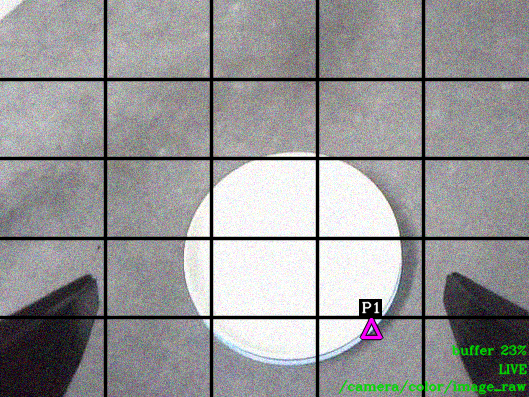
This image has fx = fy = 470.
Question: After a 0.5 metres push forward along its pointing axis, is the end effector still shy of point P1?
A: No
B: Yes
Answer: A: No

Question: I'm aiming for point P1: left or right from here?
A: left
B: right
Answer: B: right

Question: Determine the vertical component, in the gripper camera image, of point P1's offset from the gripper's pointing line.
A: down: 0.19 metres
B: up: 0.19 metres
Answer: A: down: 0.19 metres

